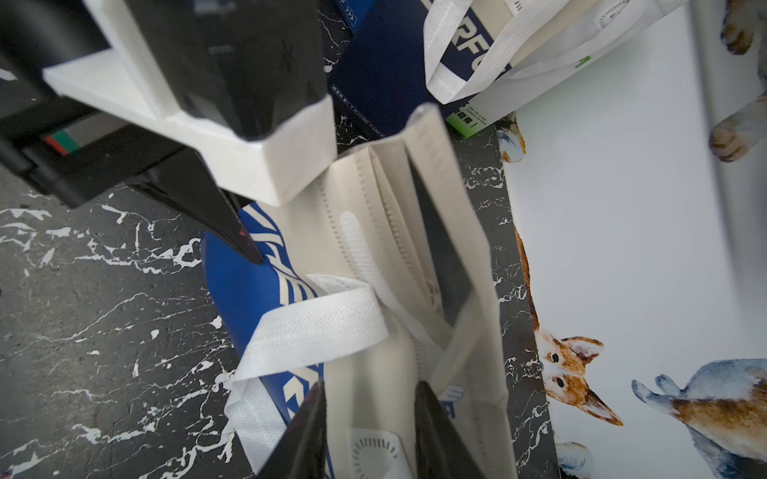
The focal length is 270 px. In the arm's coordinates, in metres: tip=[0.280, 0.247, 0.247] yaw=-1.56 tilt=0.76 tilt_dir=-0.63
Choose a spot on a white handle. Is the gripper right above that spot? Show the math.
White handle: at (611, 35)
Going straight down, the gripper lands at: (268, 315)
Error right in the image ≈ 0.277 m
Error up in the image ≈ 0.269 m
Image right, in the arm's axes = (cos(yaw), sin(yaw)) = (cos(-1.56), sin(-1.56)) = (0.011, -1.000)
Image up, in the arm's axes = (-sin(yaw), cos(yaw)) = (1.000, 0.011)
Move = error right × image right + error up × image up = 0.277 × (0.011, -1.000) + 0.269 × (1.000, 0.011) = (0.272, -0.274) m
Target = tip + move = (0.280, 0.247) + (0.272, -0.274) = (0.552, -0.027) m
Length of the move = √(0.272² + (-0.274)²) = 0.386 m
Lined up (within 0.02 m)? 0.386 ≥ 0.02, so no
